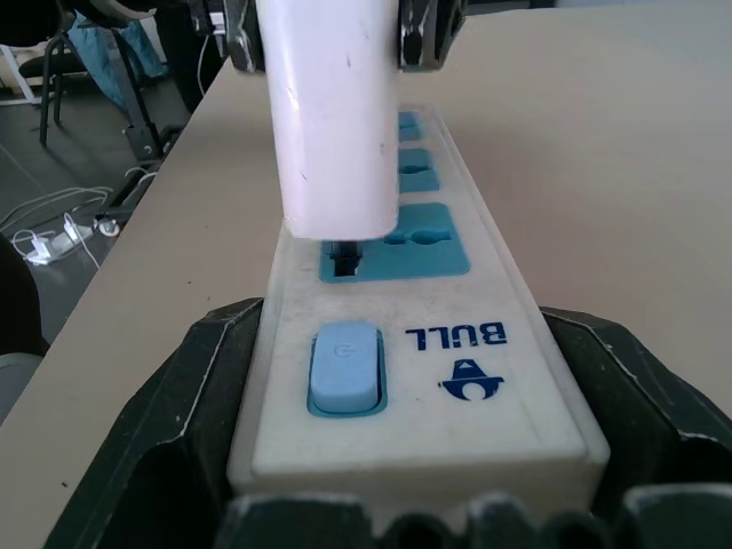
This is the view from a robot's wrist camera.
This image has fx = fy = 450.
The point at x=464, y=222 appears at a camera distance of 112 mm.
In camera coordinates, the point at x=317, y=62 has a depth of 70 mm.
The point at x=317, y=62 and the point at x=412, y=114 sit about 118 mm from each other.
